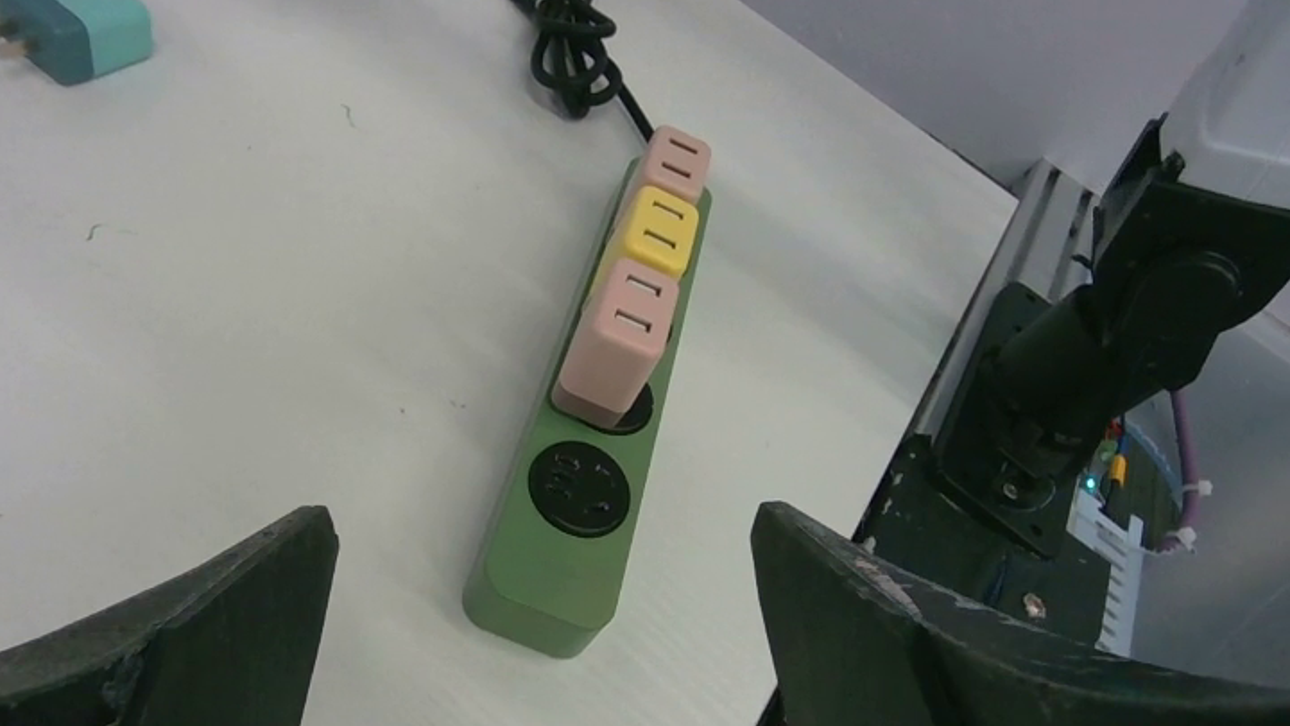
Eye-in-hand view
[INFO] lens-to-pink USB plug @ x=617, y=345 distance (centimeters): 24.6
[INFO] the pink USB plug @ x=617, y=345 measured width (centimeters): 2.8
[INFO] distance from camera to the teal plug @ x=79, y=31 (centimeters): 31.6
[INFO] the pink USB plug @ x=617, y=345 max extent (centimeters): 5.6
